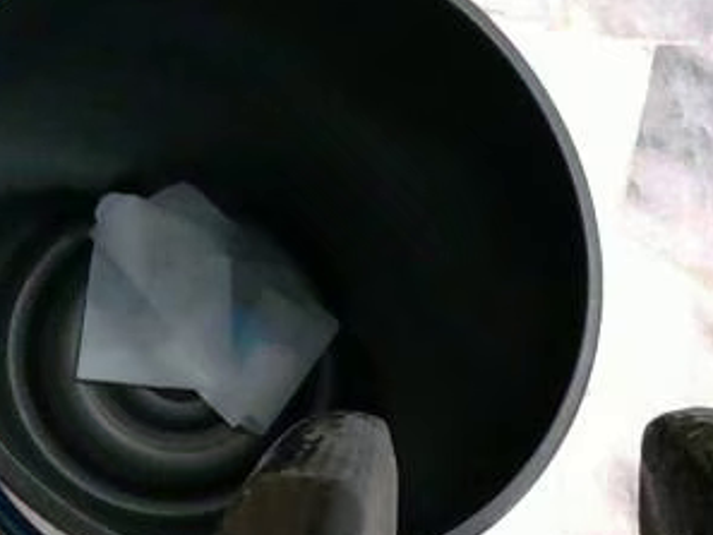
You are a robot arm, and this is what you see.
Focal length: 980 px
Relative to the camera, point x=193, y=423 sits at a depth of 61.7 cm.
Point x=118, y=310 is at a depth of 62.1 cm.
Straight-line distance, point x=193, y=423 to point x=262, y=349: 6.5 cm.
